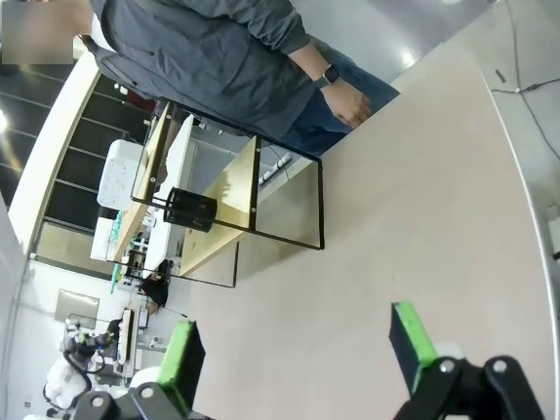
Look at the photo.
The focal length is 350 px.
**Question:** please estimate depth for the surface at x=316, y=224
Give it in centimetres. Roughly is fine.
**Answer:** 70 centimetres

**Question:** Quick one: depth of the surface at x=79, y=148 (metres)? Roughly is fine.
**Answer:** 5.30 metres

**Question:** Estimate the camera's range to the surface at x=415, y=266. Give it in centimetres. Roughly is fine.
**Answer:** 47 centimetres

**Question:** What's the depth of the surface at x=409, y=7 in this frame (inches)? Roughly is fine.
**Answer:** 76 inches

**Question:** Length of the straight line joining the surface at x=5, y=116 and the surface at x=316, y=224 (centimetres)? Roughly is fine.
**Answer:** 637 centimetres

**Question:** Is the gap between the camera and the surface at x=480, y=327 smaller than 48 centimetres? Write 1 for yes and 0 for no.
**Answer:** 1

